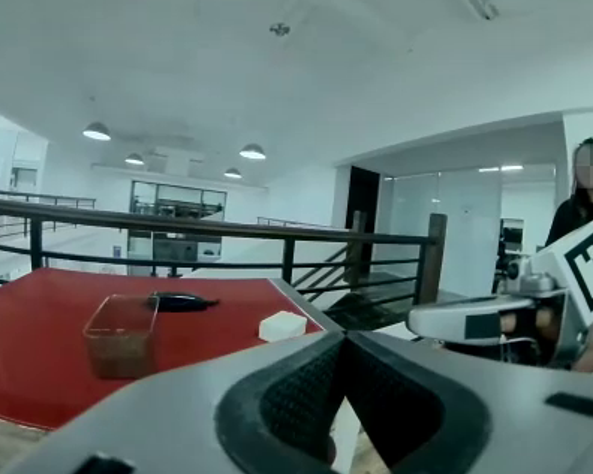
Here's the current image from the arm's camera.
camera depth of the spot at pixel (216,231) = 1.22m
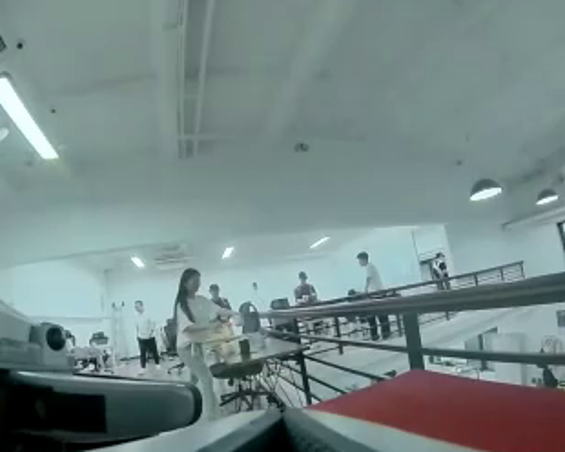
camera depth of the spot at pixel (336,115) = 4.03m
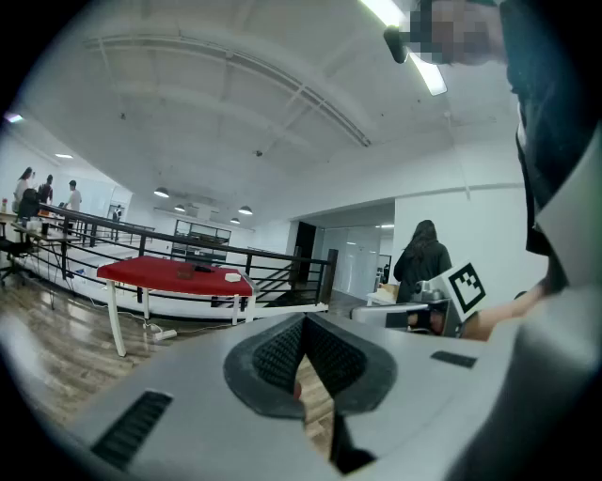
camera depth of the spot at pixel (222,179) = 5.13m
